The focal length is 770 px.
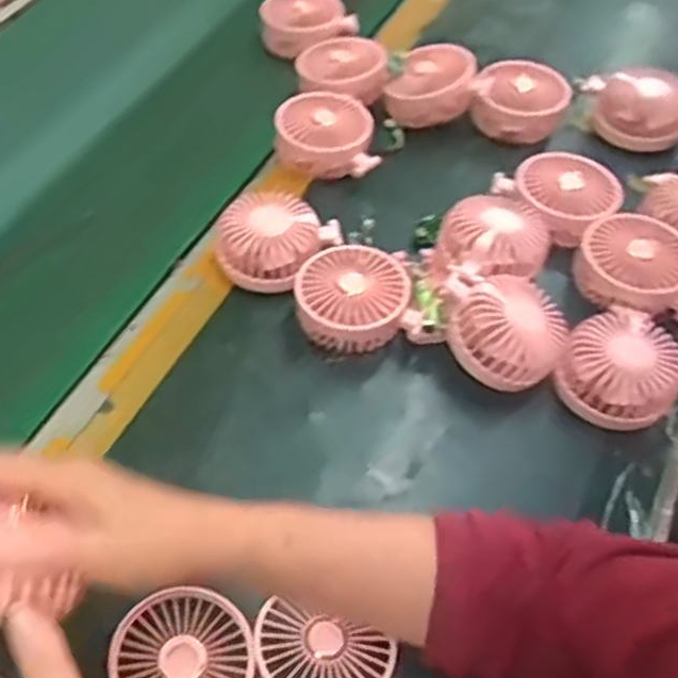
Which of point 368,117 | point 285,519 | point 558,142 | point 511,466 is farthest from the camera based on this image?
point 558,142

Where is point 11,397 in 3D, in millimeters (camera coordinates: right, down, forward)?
(-288, 51, 653)

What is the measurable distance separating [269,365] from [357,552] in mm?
234

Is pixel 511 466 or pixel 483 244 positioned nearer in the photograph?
pixel 511 466

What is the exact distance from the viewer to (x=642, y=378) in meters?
0.588

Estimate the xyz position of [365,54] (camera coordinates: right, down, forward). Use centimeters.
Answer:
(2.4, -28.2, 81.3)

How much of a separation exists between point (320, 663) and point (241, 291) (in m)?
0.311

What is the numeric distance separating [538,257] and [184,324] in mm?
293

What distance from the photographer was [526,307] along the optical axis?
0.604m

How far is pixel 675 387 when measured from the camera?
23.50 inches

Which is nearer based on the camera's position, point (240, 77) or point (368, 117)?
point (368, 117)

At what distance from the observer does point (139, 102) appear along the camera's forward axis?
82.9cm

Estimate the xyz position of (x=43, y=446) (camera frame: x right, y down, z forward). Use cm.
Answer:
(-22.1, 8.0, 55.3)

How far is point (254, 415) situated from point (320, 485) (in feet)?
0.243

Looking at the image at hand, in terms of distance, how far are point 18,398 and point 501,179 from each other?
0.470 m

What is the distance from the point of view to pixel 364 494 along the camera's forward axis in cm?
54.9

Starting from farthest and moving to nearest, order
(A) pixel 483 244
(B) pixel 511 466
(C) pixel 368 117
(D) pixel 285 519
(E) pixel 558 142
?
(E) pixel 558 142
(C) pixel 368 117
(A) pixel 483 244
(B) pixel 511 466
(D) pixel 285 519

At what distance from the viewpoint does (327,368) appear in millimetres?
616

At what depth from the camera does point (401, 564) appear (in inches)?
16.15

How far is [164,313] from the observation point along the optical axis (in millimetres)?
629

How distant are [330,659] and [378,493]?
12.5cm

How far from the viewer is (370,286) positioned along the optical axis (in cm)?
61.0
